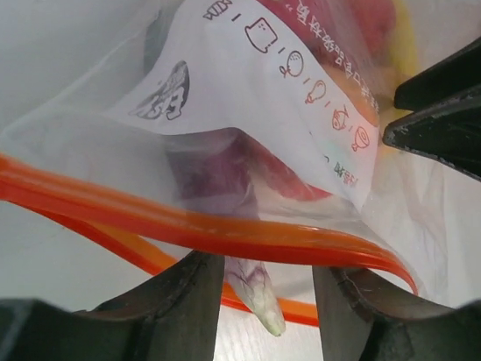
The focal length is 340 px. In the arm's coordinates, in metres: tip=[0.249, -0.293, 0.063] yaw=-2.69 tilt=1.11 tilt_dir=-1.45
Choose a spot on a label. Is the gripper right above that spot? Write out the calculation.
Label: at (231, 67)
Going straight down, the gripper lands at: (218, 243)
Offset right in the picture: about -0.026 m (measured parallel to the ground, though from here the point appears right of the landing spot)
Offset up in the picture: about 0.065 m
Picture right, in the arm's axes = (cos(yaw), sin(yaw)) = (cos(-2.69), sin(-2.69)) = (-0.900, -0.436)
Picture up, in the arm's axes = (-sin(yaw), cos(yaw)) = (0.436, -0.900)
Move = offset right * picture right + offset up * picture up = -0.026 * (-0.900, -0.436) + 0.065 * (0.436, -0.900) = (0.052, -0.047) m
Goal = tip + move = (0.249, -0.293) + (0.052, -0.047) = (0.301, -0.340) m
Distance to move = sqrt(0.052^2 + (-0.047)^2) = 0.070 m
Lined up (within 0.02 m)? 0.070 >= 0.02, so no
